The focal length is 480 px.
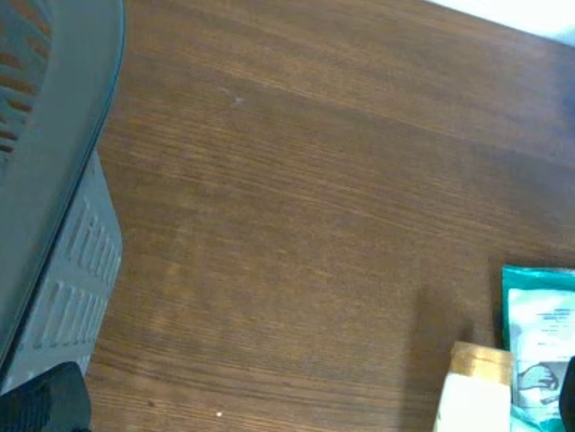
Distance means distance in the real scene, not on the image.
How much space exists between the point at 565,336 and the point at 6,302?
16.44 inches

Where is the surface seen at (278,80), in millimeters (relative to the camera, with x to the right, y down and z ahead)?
(-7, -127, 455)

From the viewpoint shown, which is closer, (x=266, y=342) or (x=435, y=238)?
(x=266, y=342)

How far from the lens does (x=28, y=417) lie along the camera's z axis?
8.3 centimetres

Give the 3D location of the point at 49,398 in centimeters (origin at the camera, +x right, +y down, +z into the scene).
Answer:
(-4.2, 3.2, 8.8)

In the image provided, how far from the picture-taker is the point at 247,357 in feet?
1.273

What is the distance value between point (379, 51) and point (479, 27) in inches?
4.81

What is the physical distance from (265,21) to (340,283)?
0.262 meters

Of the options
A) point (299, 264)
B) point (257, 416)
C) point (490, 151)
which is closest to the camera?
point (257, 416)

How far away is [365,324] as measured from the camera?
406 millimetres

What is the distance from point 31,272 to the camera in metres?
0.120

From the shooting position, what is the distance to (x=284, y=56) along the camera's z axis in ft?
1.517

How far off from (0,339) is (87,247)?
0.150 m

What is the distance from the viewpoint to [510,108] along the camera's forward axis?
1.571 feet

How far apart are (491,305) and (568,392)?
363 mm

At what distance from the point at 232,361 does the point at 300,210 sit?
0.138 m

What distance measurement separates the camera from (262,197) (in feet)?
1.390

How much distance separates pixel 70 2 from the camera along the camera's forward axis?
5.38 inches

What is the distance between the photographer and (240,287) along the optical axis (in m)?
0.402

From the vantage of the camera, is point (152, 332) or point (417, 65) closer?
point (152, 332)

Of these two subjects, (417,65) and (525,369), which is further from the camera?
(417,65)

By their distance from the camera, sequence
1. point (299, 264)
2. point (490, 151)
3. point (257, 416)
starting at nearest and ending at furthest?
point (257, 416)
point (299, 264)
point (490, 151)

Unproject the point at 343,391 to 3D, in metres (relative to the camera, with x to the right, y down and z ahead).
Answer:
(0.047, 0.143, 0.389)
